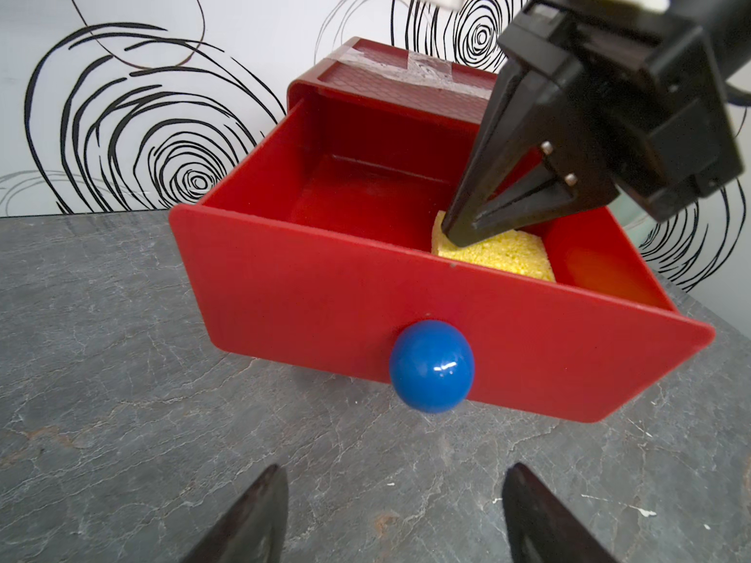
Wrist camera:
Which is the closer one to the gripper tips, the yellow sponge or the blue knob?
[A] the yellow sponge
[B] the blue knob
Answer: [B] the blue knob
